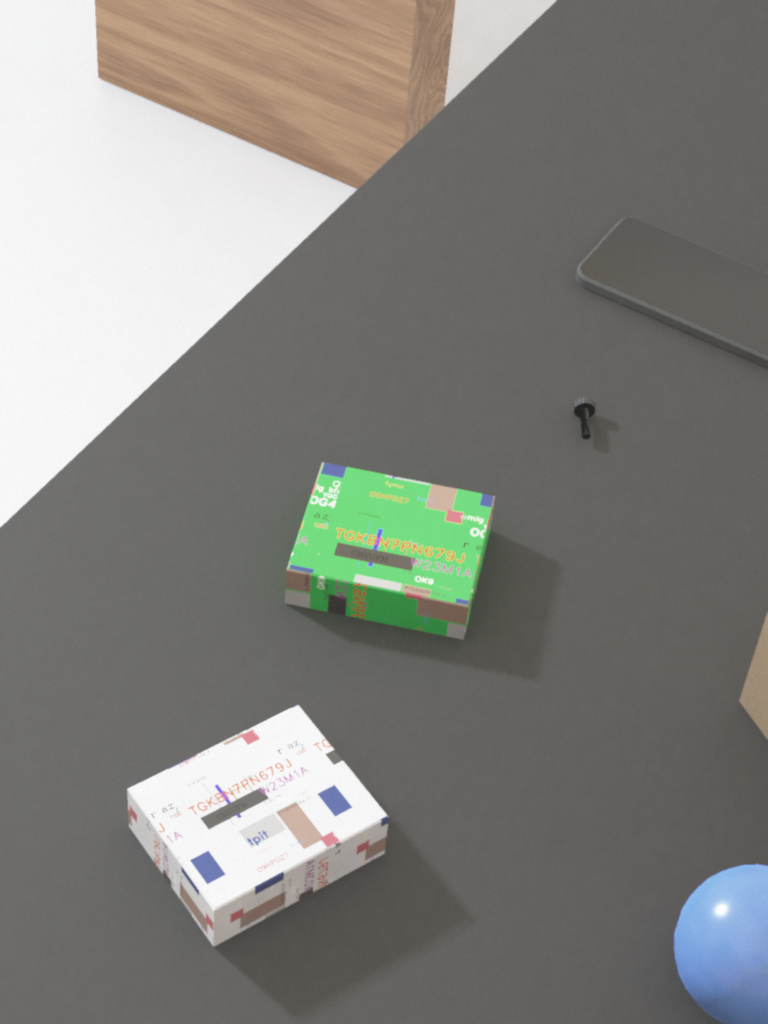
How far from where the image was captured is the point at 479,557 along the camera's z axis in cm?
96.2

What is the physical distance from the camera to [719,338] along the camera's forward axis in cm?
111.4

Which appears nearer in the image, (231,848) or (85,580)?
(231,848)

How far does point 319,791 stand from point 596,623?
0.614 feet

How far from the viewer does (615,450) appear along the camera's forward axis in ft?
3.464

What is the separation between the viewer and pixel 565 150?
123.8 centimetres

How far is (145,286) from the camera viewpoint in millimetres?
2366

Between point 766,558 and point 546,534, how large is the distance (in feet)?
0.369

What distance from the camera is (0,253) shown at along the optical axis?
239.0 centimetres

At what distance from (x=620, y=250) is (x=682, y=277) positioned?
0.041 m

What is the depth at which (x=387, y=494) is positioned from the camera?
3.237 ft

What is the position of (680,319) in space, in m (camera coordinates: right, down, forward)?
(0.168, -0.109, 1.122)

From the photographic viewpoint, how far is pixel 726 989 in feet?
2.576

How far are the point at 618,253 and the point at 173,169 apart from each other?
145.5cm

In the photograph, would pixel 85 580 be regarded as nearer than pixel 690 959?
No

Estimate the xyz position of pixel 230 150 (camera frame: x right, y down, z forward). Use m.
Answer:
(-0.198, -0.467, 2.562)

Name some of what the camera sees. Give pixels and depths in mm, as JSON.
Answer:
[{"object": "bolt", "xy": [584, 413], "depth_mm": 1062}]

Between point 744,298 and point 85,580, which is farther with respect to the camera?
point 744,298
